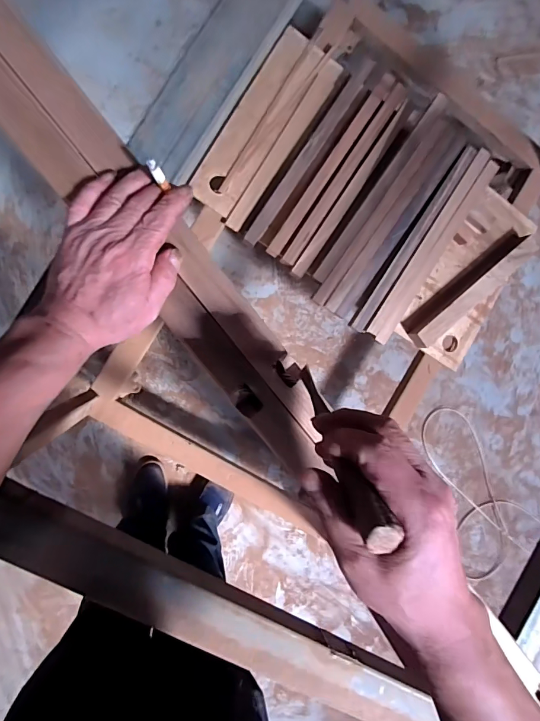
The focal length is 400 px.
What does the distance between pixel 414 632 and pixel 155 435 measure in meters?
0.77

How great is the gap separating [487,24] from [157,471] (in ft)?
5.31

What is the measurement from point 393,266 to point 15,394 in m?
0.83

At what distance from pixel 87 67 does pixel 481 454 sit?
1629 millimetres

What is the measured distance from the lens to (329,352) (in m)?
1.16

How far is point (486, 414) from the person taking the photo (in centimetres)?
126.1

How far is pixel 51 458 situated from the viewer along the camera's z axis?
1019mm

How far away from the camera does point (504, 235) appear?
100.7cm

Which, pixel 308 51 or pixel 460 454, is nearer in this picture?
pixel 308 51

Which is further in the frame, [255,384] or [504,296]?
[504,296]

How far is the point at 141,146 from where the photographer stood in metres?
0.37

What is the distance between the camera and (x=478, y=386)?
124.9cm

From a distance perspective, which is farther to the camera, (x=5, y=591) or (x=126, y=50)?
(x=126, y=50)

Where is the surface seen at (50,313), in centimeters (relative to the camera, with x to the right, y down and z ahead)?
(-17.0, -3.7, 30.6)

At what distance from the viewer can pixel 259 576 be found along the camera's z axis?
1.14m

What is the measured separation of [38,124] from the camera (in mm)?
321

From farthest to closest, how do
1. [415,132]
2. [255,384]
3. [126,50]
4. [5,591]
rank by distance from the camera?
[126,50] → [5,591] → [415,132] → [255,384]

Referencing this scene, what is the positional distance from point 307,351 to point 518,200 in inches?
27.00

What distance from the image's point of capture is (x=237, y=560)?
1136 millimetres

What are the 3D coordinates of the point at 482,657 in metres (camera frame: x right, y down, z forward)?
(0.120, 0.168, 0.225)

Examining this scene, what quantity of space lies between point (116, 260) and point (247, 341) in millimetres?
129

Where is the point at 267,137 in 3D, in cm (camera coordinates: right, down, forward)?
(-0.7, -50.2, 89.1)

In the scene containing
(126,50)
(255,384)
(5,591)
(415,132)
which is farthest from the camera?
(126,50)
